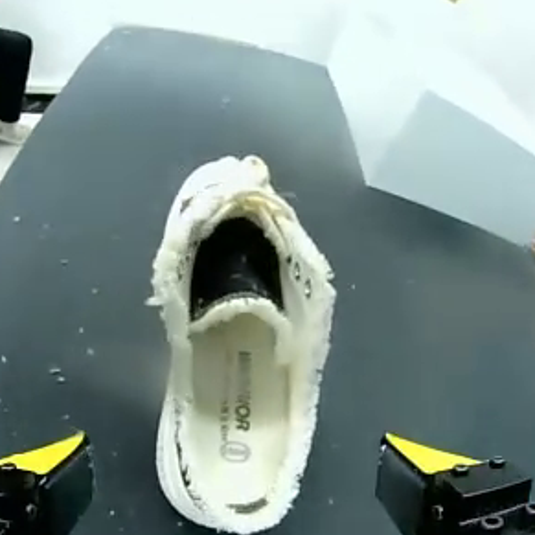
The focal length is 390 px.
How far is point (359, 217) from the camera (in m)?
0.38
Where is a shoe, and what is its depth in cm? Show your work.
Position in the image: (243, 289)
Edge pixels: (168, 337), (325, 353)
Apparent span = √((325 − 168)² + (353 − 337)²) = 158 px
Actual span ≈ 7.7 cm
Depth = focal length × actual span / apparent span = 390 × 7.7 / 158 = 19.0 cm
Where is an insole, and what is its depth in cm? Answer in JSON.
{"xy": [234, 427], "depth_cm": 21.6}
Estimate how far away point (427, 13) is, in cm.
105.5
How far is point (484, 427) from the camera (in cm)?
28.7
